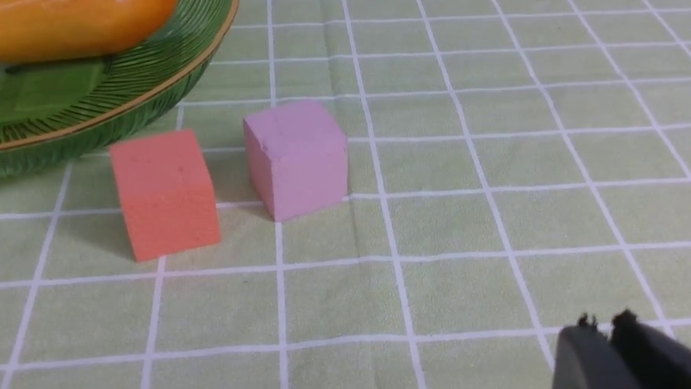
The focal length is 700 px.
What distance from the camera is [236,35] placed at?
0.421m

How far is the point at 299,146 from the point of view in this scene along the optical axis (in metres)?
0.290

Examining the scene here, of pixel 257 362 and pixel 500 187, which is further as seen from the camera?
pixel 500 187

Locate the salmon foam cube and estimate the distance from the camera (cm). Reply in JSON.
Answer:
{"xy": [164, 192], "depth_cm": 26.9}

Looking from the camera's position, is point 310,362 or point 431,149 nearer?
point 310,362

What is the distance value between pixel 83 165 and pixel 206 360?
5.11 inches

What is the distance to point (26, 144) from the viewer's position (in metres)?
0.282

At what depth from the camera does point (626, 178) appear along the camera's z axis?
0.331 metres

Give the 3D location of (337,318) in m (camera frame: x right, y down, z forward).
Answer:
(-0.003, 0.048, 0.268)

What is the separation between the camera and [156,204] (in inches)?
10.64

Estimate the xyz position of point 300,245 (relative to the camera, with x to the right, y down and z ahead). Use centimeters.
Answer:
(-1.9, 2.2, 29.7)

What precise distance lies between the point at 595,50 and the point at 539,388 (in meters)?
0.235

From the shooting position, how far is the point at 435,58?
0.404 m

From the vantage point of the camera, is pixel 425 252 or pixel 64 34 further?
pixel 64 34

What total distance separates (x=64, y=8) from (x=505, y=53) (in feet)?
0.785

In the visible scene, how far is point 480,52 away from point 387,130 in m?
0.094

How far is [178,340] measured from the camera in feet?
0.853

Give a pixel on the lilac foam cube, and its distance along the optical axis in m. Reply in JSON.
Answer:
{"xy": [296, 157], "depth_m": 0.287}

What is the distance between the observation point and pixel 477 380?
9.86 inches
